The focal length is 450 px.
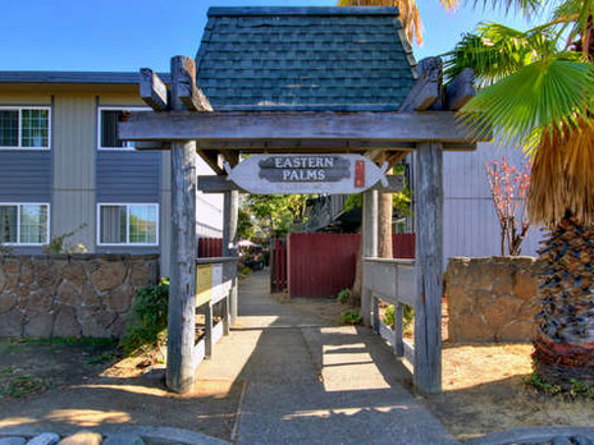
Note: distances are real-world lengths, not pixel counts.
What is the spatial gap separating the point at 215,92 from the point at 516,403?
4538 mm

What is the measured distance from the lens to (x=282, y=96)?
5092mm

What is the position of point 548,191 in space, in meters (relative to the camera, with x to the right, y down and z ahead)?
(2.52, -0.31, 4.50)

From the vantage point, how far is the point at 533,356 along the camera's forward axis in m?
4.72

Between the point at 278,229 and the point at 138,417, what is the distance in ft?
77.7

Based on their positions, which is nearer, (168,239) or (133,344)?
(133,344)

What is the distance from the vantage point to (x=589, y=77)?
3.69 meters

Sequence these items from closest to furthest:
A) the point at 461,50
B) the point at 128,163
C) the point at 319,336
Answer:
the point at 461,50 < the point at 319,336 < the point at 128,163

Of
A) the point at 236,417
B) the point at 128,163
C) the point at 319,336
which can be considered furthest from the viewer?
the point at 128,163

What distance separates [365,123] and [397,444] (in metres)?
2.98

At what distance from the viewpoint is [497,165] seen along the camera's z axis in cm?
1297

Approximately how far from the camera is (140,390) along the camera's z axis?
453 centimetres

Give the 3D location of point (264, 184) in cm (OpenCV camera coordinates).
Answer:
(-34, -39, 473)

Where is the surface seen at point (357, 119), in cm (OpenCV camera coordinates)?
(62, -104, 460)

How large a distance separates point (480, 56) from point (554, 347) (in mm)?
3165

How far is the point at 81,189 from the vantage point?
1284cm

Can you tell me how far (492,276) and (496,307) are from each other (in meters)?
0.48

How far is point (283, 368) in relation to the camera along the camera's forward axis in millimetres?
5548

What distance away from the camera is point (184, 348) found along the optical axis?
461 centimetres

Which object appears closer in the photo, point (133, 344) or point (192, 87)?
point (192, 87)

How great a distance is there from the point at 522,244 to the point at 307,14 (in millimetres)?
10338

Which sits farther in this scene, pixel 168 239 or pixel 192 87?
pixel 168 239

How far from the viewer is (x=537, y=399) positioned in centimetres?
431
